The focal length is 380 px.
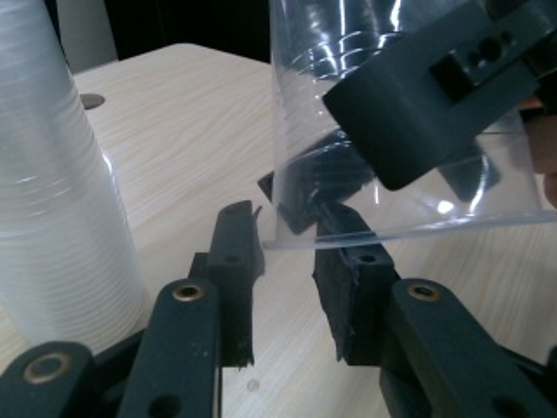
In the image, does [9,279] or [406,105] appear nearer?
[406,105]

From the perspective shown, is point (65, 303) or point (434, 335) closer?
point (434, 335)

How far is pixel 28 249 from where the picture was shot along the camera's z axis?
5.69 inches

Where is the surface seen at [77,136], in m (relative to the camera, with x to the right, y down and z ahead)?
(-0.081, -0.029, 0.145)

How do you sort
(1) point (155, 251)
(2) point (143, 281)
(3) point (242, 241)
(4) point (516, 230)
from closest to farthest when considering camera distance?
(3) point (242, 241) → (2) point (143, 281) → (1) point (155, 251) → (4) point (516, 230)

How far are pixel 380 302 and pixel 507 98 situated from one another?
0.051 metres

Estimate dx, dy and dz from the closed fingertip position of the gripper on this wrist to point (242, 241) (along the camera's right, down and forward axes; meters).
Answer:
(-0.009, 0.000, -0.026)

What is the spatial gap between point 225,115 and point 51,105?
0.300 metres

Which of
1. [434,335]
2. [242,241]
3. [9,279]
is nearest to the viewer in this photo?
[434,335]

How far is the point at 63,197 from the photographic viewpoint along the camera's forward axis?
0.478ft

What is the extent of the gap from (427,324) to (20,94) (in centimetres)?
14.0

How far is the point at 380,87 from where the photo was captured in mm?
75

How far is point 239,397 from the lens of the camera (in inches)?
7.40

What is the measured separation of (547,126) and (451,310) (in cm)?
12.1

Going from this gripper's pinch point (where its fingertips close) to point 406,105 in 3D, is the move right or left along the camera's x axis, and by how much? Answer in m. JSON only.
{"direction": "right", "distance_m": 0.024}

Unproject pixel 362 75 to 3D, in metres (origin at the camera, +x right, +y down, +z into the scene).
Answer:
(0.016, -0.026, 0.075)

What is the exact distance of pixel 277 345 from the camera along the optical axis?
8.33 inches

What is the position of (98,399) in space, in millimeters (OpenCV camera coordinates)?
(-30, 31, 60)

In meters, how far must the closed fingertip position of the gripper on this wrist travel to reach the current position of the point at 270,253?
0.154

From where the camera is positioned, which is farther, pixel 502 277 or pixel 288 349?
pixel 502 277

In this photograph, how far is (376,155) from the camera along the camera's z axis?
0.079 m

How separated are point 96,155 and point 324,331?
6.10 inches

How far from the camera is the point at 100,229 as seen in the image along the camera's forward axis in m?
0.165

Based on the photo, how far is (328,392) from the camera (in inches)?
7.64

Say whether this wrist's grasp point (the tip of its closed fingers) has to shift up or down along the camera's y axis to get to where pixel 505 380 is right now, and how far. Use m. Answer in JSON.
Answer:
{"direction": "down", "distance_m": 0.016}

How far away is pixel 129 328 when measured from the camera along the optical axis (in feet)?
0.686

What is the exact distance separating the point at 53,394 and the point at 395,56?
82 mm
